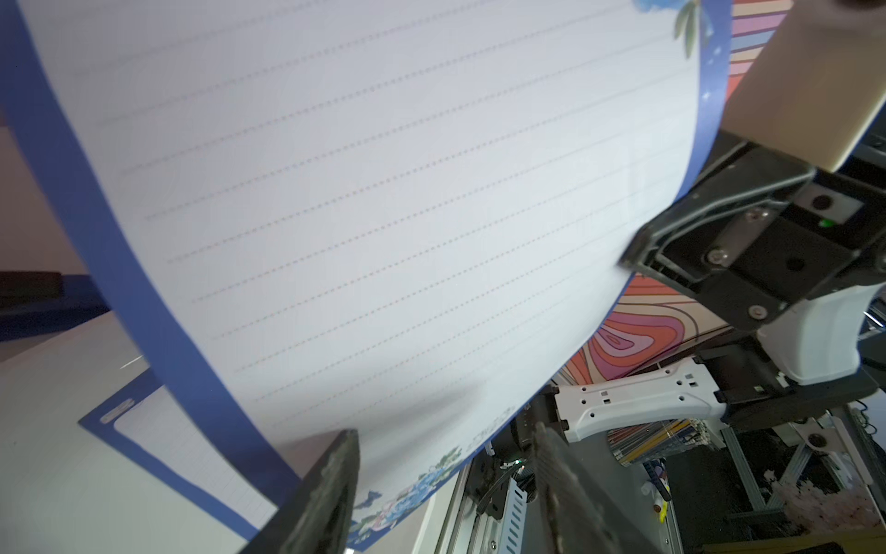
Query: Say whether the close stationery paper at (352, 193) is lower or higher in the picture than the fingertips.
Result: higher
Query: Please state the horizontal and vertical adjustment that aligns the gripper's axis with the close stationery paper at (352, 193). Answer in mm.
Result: left: 18 and up: 73
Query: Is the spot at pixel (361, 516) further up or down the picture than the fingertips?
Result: down
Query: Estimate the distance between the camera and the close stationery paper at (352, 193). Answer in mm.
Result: 61
